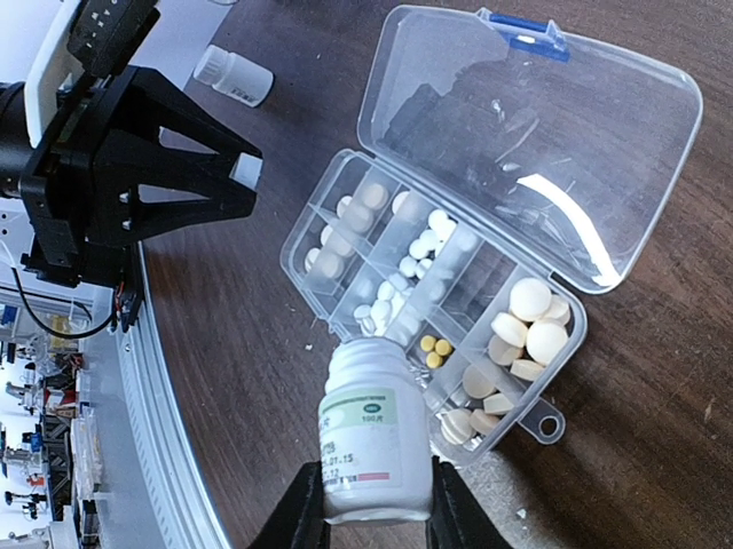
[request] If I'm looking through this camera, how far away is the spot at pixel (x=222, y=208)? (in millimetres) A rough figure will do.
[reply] 175 mm
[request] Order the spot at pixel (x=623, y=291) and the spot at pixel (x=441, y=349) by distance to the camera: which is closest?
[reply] the spot at pixel (x=623, y=291)
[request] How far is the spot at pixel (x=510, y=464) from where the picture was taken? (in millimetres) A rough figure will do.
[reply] 111 mm
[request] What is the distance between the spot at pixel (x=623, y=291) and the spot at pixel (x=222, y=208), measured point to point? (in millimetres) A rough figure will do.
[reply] 168 mm
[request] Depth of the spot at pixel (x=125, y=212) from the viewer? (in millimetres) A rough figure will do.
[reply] 149 mm
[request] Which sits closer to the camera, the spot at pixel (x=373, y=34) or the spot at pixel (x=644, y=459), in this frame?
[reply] the spot at pixel (x=644, y=459)
